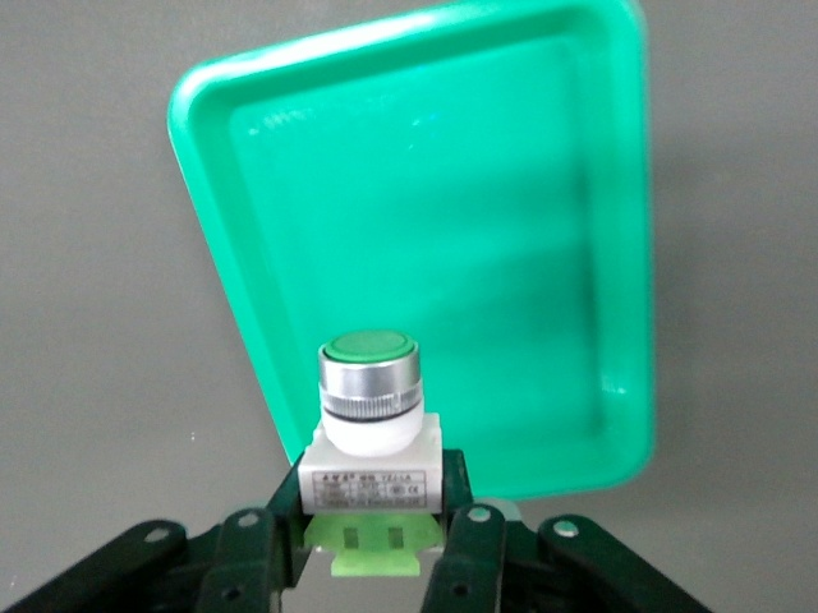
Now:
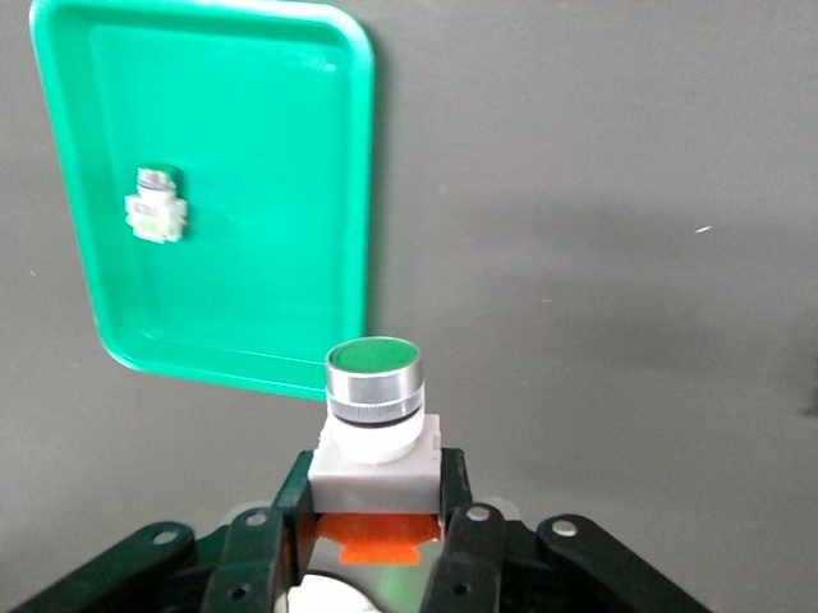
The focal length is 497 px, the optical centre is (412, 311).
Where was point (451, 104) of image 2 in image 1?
[726, 64]
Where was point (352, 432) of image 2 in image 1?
moved
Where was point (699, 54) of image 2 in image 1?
out of view
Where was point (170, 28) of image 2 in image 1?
[334, 82]
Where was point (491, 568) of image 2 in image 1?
on the gripper
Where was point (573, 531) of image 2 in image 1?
on the gripper
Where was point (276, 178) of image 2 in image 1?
[496, 229]
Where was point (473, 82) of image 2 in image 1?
[756, 25]
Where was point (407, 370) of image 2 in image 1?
moved
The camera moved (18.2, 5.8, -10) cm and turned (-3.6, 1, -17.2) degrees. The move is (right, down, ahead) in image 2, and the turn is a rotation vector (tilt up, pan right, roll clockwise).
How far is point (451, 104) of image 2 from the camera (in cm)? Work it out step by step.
Match in image 1: (726, 64)
Lens distortion: small
With the camera's turn undone = (726, 64) rotated by (3.6, -1, 17.2) degrees = (787, 133)
Shift in x = 787 - 451 = 336 px
Pixels from centre = 787 - 412 = 375 px
Depth = (focal length * move right - pixels from centre * move ahead) / shift = (497 * 18.2 - 375 * (-10)) / 336 = (9045.4 - (-3750)) / 336 = 12795.4 / 336 = 38.1 cm
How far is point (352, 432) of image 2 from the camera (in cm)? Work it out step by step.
Match in image 1: it moved, so can't triangulate
Depth: about 13.5 cm
